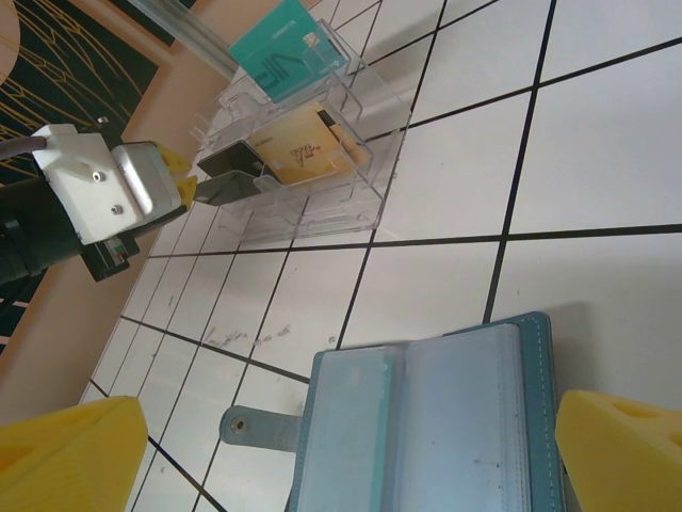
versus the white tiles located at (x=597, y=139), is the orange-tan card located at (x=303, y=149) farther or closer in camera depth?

Farther.

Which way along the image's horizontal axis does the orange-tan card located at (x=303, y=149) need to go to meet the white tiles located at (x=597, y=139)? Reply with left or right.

Right.

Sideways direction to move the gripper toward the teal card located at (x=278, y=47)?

Left.

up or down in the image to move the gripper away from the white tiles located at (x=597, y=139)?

Down.

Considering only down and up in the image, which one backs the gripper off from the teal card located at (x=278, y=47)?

Down.

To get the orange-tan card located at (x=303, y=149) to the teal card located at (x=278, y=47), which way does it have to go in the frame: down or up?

Up.

